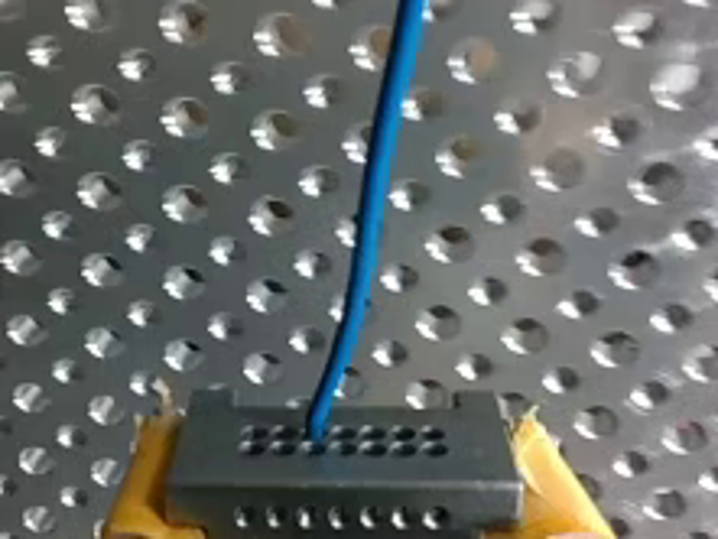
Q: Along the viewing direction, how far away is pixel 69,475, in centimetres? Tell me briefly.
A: The z-distance from the camera to pixel 69,475 is 25.9 cm.
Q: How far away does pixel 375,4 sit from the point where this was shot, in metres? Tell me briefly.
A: Seen from the camera, pixel 375,4 lies at a depth of 0.198 m.
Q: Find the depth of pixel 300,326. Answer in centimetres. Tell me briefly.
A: Looking through the camera, pixel 300,326 is about 23.1 cm away.
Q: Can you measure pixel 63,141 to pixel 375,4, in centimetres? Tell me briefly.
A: The distance separating pixel 63,141 and pixel 375,4 is roughly 7.7 cm.
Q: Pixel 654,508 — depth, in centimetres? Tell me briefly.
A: In camera coordinates, pixel 654,508 has a depth of 24.1 cm.
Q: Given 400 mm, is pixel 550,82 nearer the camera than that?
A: Yes
